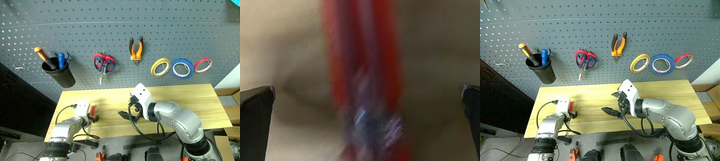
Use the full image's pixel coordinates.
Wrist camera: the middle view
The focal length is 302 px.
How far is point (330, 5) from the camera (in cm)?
9.3
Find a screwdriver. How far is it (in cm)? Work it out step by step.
Position in the image: (360, 39)
Opposite edges: (331, 76), (399, 68)
Size in pixels = sqrt((399 - 331)**2 + (76 - 68)**2) = 68 px
True size ~ 2.2 cm
Distance = focal length * true size / size in pixels = 302 * 2.2 / 68 = 9.8 cm
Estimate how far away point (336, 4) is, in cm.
9.1
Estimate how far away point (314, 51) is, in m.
0.111
